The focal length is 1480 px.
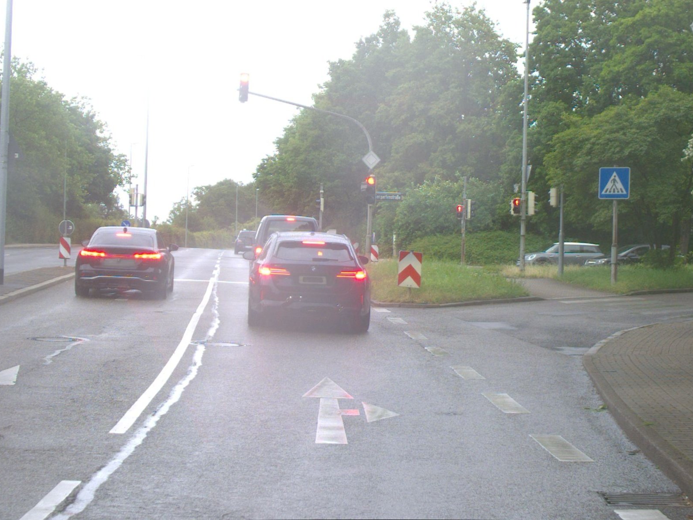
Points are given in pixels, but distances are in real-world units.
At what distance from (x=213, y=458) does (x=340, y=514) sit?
2.13 meters

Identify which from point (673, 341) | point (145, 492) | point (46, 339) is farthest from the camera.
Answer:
point (673, 341)

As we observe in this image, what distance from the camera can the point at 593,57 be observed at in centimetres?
7519

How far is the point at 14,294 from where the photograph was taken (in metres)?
27.5

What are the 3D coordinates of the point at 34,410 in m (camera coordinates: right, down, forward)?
(-2.60, 1.24, 12.42)

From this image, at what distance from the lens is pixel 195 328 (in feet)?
72.6

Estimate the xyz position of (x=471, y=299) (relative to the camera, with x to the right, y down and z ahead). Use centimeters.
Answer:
(267, 84, 3172)

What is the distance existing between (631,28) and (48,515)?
64.4 m

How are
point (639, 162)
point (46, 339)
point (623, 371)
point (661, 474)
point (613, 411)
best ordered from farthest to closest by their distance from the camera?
1. point (639, 162)
2. point (46, 339)
3. point (623, 371)
4. point (613, 411)
5. point (661, 474)

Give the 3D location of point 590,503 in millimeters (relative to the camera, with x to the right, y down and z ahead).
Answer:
(1462, 1446, 8861)

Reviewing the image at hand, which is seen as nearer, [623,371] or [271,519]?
[271,519]

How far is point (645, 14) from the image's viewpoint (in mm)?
72501

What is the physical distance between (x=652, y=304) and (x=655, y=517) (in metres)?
25.6

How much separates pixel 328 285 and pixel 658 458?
38.7 ft

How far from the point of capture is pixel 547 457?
10.9 meters

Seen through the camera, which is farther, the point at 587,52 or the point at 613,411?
the point at 587,52

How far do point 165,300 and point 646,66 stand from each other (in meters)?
49.7

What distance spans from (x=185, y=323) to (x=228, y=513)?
14.7 m

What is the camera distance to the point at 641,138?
4076 centimetres

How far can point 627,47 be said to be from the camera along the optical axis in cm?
7305

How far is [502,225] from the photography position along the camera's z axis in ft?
240

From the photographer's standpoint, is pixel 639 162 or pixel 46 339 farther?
pixel 639 162

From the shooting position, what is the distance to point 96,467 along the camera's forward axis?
9.62 meters
